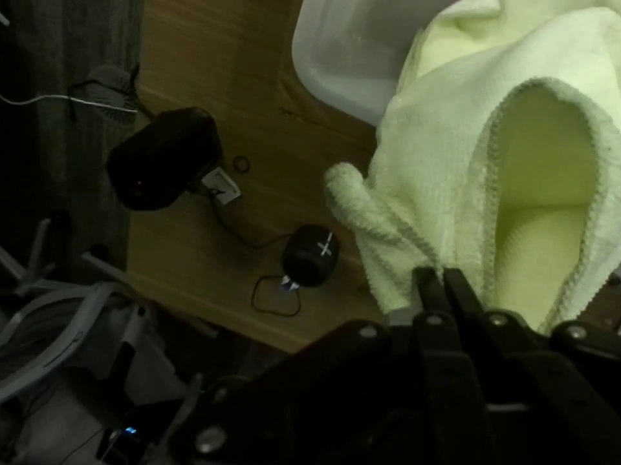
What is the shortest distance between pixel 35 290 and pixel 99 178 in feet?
2.065

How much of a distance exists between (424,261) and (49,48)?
1880mm

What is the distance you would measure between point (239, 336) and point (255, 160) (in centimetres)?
156.5

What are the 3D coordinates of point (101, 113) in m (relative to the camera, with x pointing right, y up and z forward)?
(-0.735, 0.424, 1.762)

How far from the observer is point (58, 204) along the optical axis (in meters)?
2.080

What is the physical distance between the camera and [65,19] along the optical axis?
5.273ft

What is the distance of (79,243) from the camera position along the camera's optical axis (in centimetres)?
217.5

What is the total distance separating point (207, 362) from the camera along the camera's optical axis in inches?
92.74

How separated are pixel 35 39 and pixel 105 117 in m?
0.317

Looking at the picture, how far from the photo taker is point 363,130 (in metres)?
0.735

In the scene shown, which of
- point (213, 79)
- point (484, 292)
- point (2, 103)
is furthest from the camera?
point (2, 103)

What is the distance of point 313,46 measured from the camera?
0.341 metres

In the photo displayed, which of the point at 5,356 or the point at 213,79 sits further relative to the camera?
the point at 5,356

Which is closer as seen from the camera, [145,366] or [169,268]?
[169,268]

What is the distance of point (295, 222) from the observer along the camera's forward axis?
872 mm

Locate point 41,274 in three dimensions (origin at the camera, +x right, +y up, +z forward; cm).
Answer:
(-116.5, -18.2, 218.0)

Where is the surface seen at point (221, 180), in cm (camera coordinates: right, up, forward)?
(-15.6, 9.2, 86.1)

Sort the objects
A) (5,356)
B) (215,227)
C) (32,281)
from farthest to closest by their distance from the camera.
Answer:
(32,281) → (5,356) → (215,227)

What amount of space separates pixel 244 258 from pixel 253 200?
0.140m

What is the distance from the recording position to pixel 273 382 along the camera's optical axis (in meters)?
0.101

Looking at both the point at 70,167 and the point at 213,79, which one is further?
the point at 70,167

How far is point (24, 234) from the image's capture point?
2241 mm

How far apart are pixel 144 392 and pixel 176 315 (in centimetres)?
51.4
